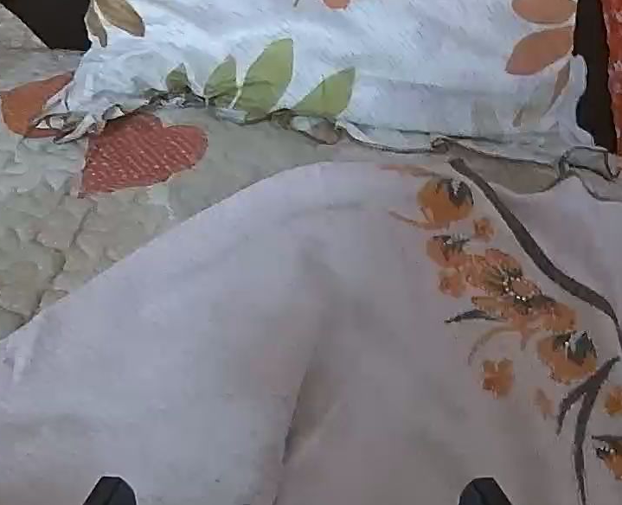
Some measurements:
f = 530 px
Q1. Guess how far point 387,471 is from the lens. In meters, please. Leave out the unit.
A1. 0.195

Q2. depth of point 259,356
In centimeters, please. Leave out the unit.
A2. 23.3

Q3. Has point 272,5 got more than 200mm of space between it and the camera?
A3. Yes

